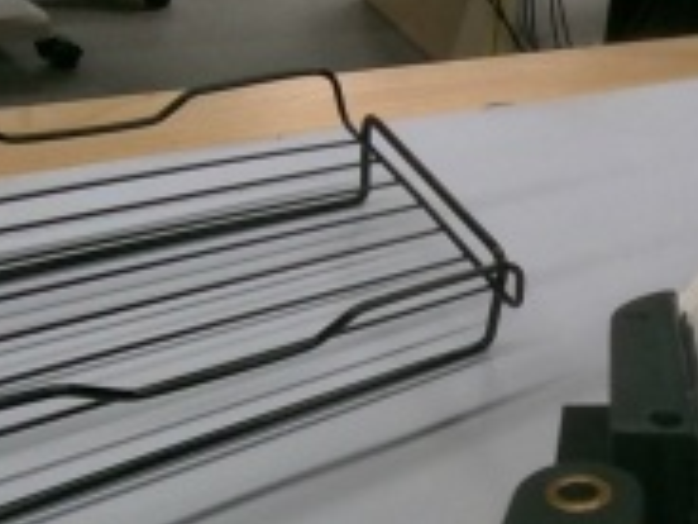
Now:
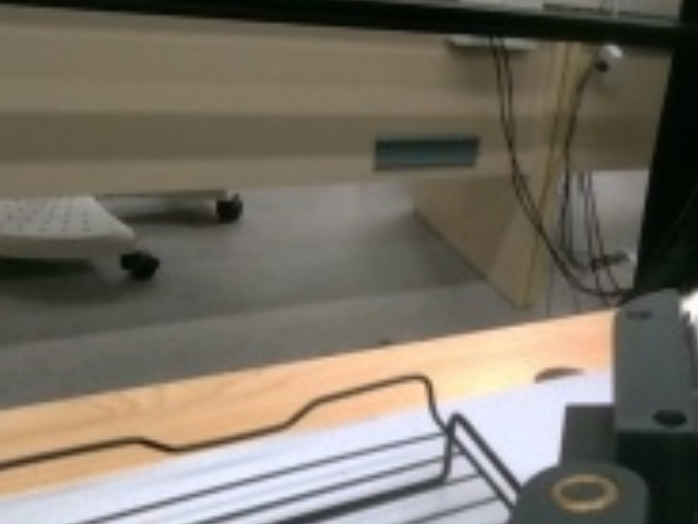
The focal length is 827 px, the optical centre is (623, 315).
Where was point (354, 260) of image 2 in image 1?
[300, 51]
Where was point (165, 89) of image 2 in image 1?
out of view
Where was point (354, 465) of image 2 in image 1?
[255, 184]
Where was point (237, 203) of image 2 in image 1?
out of view
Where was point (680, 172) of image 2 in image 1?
out of view
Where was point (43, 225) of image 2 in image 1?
out of view
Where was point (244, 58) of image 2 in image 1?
out of view
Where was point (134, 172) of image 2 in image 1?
out of view
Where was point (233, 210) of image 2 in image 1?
out of view
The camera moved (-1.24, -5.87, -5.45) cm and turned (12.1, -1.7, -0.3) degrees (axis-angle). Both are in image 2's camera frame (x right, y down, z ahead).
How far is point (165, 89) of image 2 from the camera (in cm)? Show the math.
In image 1: out of view, so can't triangulate
Estimated depth ≈ 126.4 cm
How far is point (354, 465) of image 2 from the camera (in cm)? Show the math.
In image 1: (255, 184)
Lens distortion: small
Without the rotation = (255, 184) rotated by (-12.1, 1.7, 0.3) degrees = (288, 359)
Shift in y = 359 − 465 = -106 px
Pixels from centre = 359 − 315 = 44 px
Depth = (focal length × move down − pixels from centre × move ahead) / shift = (827 × (-5.87) − 44 × (-5.45)) / (-106) = (-4854.49 − (-239.8)) / (-106) = -4614.69 / (-106) = 43.5 cm
